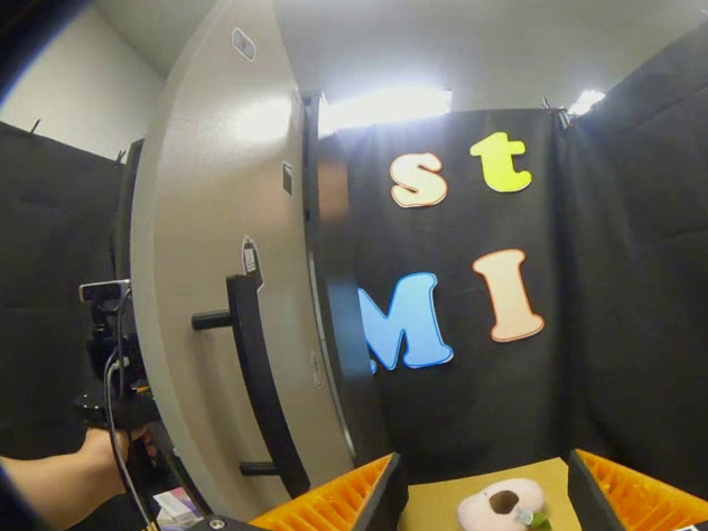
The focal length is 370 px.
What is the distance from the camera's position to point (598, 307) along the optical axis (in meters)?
0.818

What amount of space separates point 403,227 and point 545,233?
45.3cm

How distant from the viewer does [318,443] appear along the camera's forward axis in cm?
35.8

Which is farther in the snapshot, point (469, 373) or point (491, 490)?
point (469, 373)

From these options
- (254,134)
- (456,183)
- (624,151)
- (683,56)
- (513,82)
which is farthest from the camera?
(513,82)

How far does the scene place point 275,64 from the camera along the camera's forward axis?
37.7 centimetres

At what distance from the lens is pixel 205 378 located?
0.180 metres

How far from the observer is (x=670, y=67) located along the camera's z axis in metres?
0.508

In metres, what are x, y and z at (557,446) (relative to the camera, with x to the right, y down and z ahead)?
(0.545, 0.600, 0.783)

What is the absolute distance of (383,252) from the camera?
3.651 feet

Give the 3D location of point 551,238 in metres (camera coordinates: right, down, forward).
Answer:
(0.610, -0.109, 0.996)

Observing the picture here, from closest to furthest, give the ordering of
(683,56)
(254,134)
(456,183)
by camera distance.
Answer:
1. (254,134)
2. (683,56)
3. (456,183)

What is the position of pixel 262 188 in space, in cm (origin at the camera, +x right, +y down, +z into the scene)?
(-9.6, -8.6, 34.7)

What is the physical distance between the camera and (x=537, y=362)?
87.8 centimetres

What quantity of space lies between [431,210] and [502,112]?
598mm

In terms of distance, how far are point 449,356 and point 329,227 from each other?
595mm

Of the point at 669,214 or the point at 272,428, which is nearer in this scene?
the point at 272,428

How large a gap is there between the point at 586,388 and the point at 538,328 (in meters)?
0.256

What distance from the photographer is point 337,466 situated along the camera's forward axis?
1.293 ft

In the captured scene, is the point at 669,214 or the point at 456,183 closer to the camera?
the point at 669,214

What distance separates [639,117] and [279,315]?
1.025 m

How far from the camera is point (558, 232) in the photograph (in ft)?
3.268

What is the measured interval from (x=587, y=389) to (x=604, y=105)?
1.035 metres
